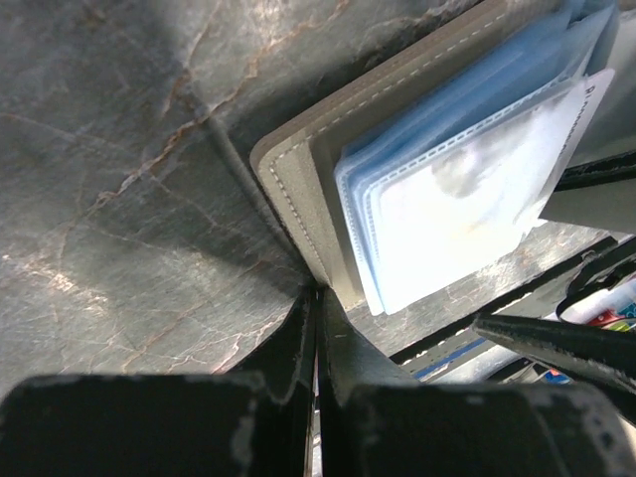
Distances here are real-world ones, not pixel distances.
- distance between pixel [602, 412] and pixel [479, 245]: 4.3 in
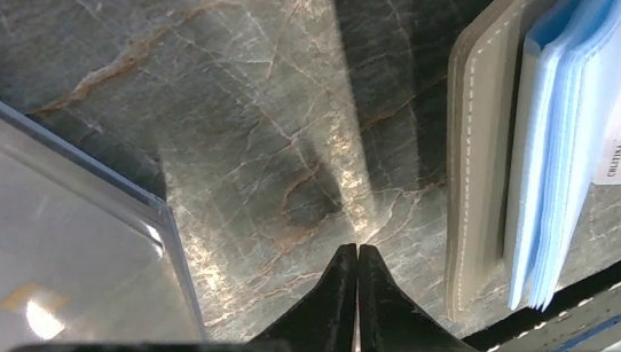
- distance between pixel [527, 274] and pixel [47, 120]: 4.7 in
